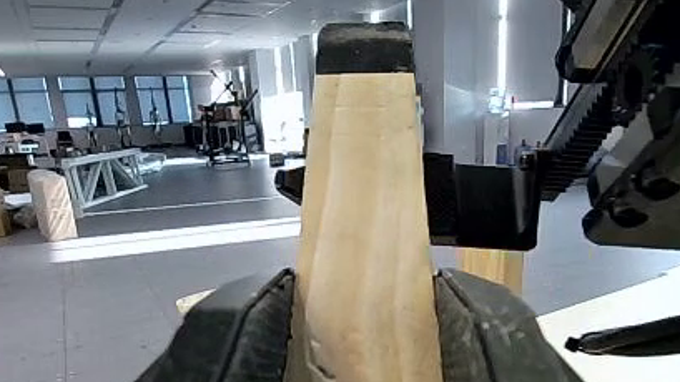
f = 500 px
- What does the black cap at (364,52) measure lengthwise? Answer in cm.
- From one end to the other, the black cap at (364,52) is roughly 2.4 centimeters.
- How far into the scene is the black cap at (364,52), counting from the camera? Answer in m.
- From the lens, the black cap at (364,52) is about 0.126 meters away.
